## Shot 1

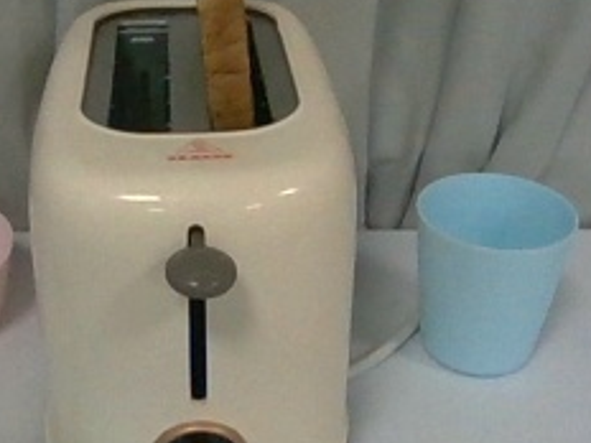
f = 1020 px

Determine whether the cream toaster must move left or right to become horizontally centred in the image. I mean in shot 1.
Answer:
right
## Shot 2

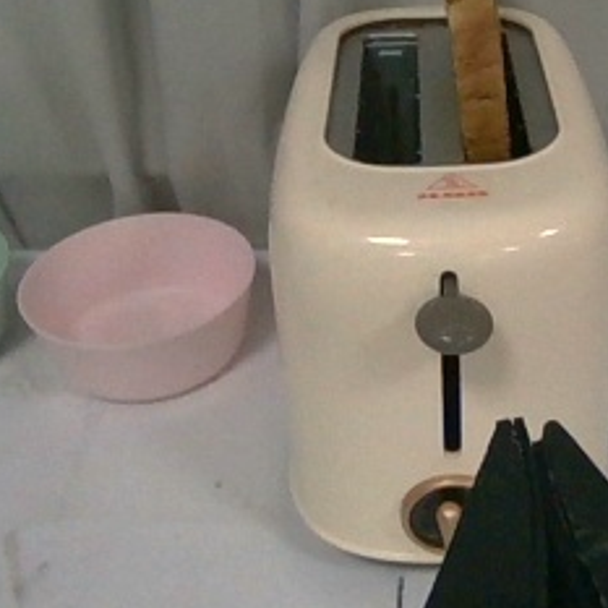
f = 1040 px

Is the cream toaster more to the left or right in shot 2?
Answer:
right
